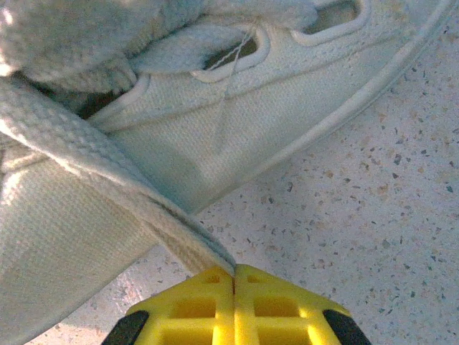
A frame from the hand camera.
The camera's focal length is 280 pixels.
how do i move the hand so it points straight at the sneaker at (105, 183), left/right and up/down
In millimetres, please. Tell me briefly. Adjust 31mm to the left and 40mm up.
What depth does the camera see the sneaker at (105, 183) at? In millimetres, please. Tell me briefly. It's 68mm away.
